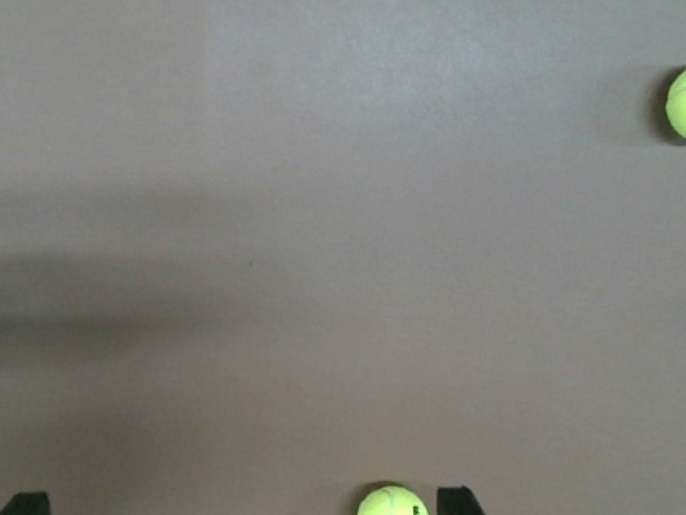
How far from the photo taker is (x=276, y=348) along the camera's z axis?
0.597 m

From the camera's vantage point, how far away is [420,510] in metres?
0.602

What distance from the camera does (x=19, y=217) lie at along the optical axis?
0.551 meters

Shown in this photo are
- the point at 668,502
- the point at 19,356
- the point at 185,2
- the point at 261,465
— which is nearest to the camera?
the point at 185,2

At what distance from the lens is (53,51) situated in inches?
20.63

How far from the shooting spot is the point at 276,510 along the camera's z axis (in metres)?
0.634

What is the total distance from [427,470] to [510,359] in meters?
0.133

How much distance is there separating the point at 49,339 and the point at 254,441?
212 millimetres

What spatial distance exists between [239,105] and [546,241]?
293 mm

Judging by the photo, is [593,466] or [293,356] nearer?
[293,356]

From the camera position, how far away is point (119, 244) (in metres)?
0.564

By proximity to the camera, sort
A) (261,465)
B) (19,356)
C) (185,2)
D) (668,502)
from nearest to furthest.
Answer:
(185,2)
(19,356)
(261,465)
(668,502)

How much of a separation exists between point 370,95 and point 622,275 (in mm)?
278

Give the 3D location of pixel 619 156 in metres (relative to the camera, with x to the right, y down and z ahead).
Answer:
(0.236, -0.087, 0.583)

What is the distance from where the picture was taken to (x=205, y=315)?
58.5 cm

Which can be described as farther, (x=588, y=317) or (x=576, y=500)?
(x=576, y=500)

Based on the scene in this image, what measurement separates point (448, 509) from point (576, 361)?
1.713 feet

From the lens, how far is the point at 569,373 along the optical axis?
2.050ft

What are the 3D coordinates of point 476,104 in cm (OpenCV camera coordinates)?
(11.2, -12.9, 56.3)

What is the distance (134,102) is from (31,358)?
25.3 cm

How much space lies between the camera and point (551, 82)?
565mm

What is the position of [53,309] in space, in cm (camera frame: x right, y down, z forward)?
(-26.2, 4.7, 57.2)
